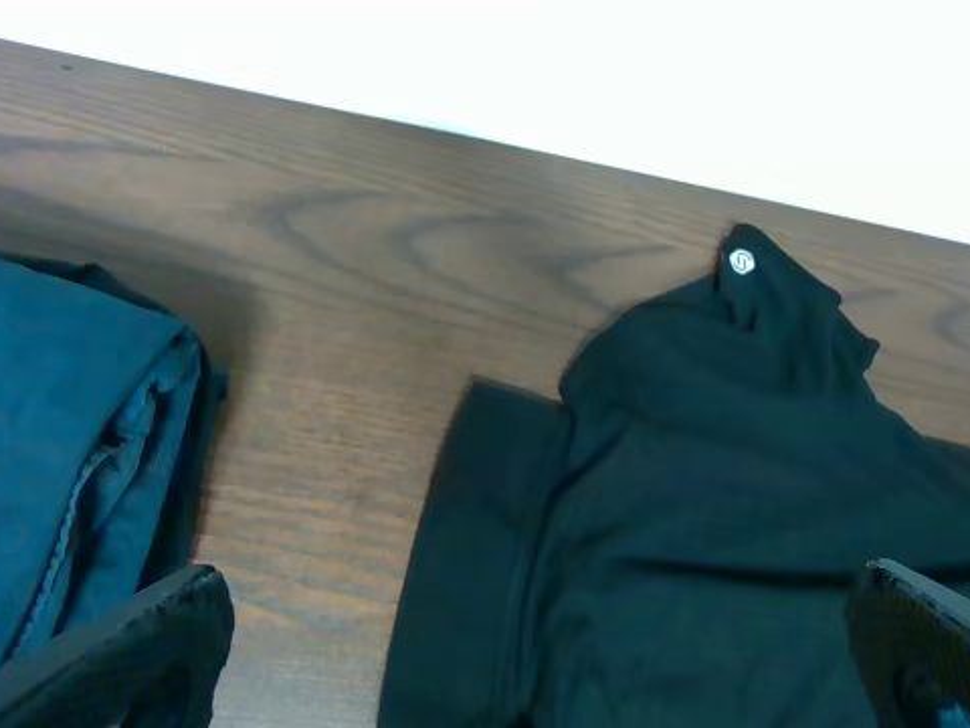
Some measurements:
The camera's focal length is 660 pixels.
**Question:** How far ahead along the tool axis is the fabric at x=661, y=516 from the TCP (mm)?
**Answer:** 269

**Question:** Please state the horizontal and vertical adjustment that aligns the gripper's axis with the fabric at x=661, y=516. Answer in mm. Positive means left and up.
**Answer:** (-76, -204)

